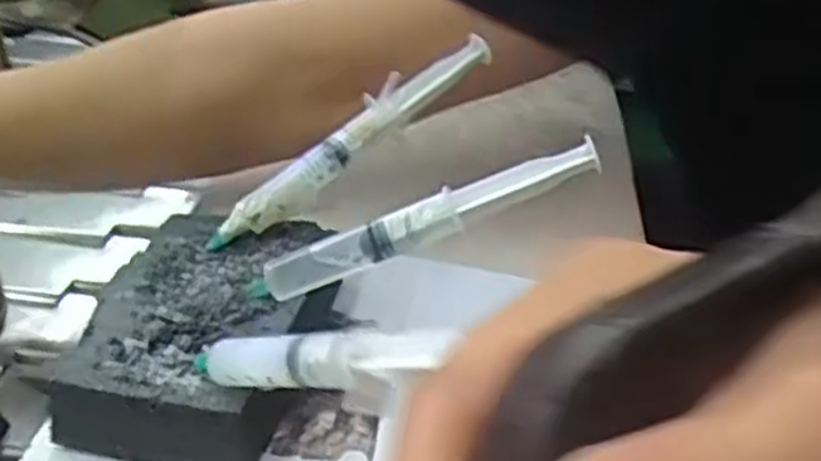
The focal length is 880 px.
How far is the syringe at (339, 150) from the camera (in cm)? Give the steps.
Endpoints: (211, 250), (481, 35)
True size ≈ 15.9 cm
Size in the image = √((481 − 211)² + (250 − 35)²) = 345 px
Depth = focal length × true size ÷ size in the image = 880 × 15.9 ÷ 345 = 40.6 cm
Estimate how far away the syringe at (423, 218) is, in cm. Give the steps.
Endpoints: (250, 293), (596, 149)
True size ≈ 14.6 cm
Size in the image = √((596 − 250)² + (293 − 149)²) = 375 px
Depth = focal length × true size ÷ size in the image = 880 × 14.6 ÷ 375 = 34.3 cm
